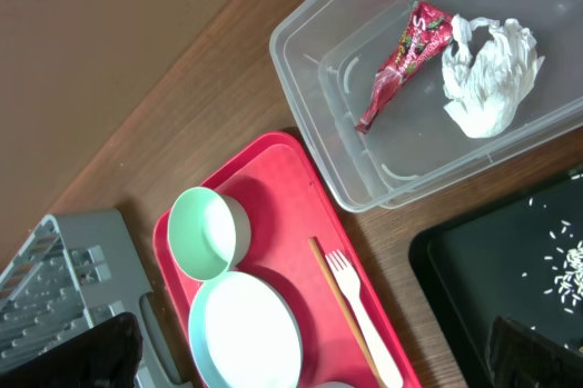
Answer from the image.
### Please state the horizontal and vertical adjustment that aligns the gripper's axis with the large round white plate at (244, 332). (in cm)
9.4 cm to the left / 28.9 cm down.

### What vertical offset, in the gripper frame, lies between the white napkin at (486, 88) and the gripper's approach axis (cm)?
3.1 cm up.

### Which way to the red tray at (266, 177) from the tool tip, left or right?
Left.

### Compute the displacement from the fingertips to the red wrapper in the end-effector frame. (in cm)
10.5 cm to the right / 7.1 cm up / 30.4 cm forward.

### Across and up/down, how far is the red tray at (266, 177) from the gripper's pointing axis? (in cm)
6.2 cm to the left / 9.4 cm down.

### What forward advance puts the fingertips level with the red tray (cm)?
35.5 cm.

